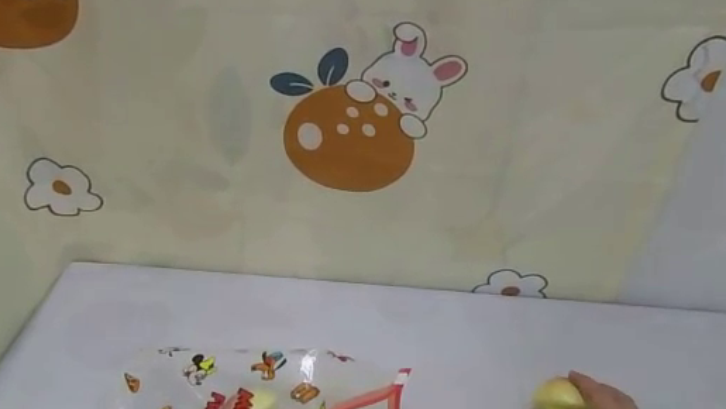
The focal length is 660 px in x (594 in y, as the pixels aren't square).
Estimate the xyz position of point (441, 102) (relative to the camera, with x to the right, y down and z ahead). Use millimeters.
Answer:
(73, -105, 627)

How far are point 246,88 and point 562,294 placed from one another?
0.459 metres

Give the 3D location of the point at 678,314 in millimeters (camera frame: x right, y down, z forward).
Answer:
(390, 151, 796)

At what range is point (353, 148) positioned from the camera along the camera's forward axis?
678mm

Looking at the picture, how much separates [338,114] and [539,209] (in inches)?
9.66

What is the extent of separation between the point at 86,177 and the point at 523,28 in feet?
1.560

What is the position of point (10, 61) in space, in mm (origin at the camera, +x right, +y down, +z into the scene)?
(-314, -141, 610)

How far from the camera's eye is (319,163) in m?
0.695

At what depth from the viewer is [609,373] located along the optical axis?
0.687 metres

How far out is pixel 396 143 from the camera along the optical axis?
2.184 ft

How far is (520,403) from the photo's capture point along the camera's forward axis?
647mm

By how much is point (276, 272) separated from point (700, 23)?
0.525 metres

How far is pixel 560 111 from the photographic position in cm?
63.4

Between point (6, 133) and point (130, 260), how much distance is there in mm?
229

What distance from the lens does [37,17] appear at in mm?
594

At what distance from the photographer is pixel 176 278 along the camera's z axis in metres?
0.782

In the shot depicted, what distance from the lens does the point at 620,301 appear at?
2.630 feet
